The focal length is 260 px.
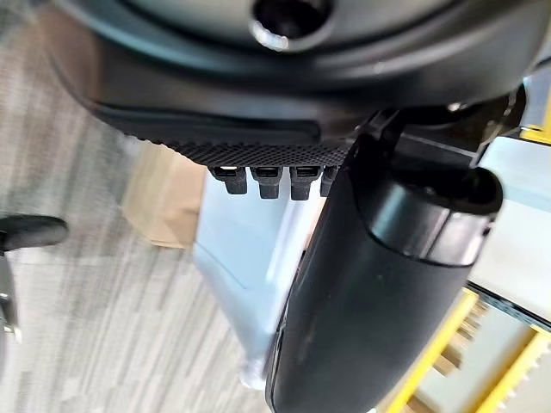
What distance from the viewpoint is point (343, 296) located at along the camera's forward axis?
0.207ft

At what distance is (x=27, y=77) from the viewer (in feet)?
1.418

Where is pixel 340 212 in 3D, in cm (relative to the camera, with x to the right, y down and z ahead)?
(1.2, -0.1, 6.0)

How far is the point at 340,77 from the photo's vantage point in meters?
0.046

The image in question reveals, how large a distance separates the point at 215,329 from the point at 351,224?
1115 millimetres

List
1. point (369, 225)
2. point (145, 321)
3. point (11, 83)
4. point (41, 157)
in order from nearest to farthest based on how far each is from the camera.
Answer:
point (369, 225)
point (11, 83)
point (41, 157)
point (145, 321)

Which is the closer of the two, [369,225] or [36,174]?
[369,225]

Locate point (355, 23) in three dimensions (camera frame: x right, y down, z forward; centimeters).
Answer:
(1.0, -3.0, 4.0)

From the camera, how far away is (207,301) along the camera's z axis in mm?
937

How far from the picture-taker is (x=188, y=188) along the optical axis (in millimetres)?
506

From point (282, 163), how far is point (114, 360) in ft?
3.167

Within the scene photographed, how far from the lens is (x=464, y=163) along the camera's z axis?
52 mm

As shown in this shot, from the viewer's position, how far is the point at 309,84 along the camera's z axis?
47 millimetres

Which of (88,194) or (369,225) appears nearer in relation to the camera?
(369,225)

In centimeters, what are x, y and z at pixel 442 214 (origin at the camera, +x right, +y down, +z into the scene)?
(3.0, -0.1, 5.1)

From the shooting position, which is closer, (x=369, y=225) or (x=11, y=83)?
(x=369, y=225)

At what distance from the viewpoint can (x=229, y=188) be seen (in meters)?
0.166

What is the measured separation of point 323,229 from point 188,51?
0.045m

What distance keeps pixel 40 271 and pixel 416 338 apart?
0.770 meters

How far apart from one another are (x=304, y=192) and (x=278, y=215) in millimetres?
139

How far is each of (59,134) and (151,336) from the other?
25.15 inches

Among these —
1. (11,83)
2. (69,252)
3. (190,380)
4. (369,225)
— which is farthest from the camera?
(190,380)

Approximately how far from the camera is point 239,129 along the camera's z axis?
0.057 meters
